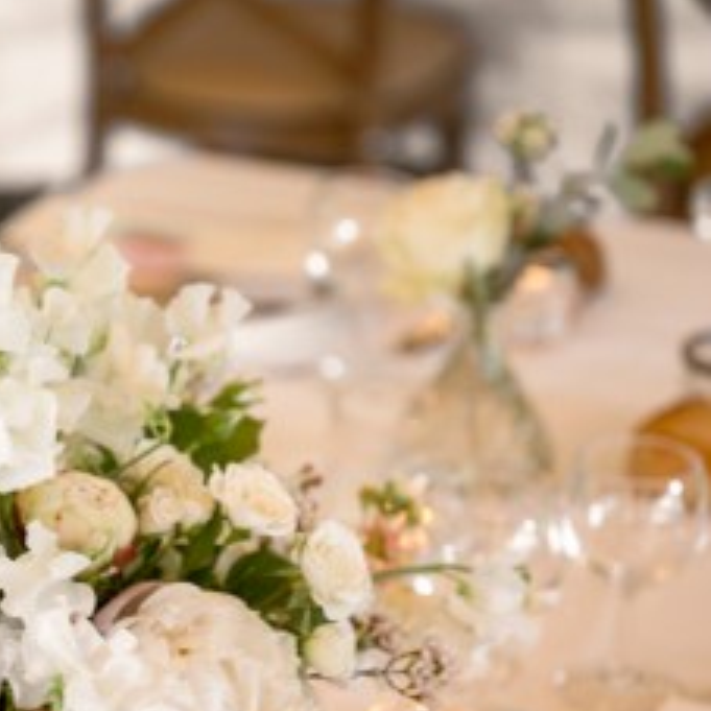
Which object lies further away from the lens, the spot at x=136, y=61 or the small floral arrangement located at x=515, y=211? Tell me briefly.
I think the spot at x=136, y=61.
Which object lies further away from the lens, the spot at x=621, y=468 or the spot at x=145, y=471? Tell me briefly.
I think the spot at x=621, y=468.
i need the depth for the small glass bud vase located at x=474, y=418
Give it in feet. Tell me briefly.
It's 8.4ft away.
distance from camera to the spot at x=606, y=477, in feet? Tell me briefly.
Roughly 7.8ft.
